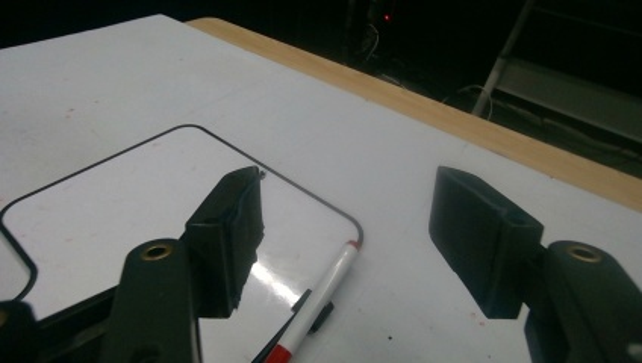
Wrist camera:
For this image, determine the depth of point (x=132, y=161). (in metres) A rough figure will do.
Estimated at 0.27 m.
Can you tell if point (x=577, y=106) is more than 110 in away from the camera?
No.
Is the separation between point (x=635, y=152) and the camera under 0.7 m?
No.
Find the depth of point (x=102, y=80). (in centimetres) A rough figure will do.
36 cm.
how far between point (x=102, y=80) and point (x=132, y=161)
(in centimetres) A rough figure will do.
Around 16 cm.
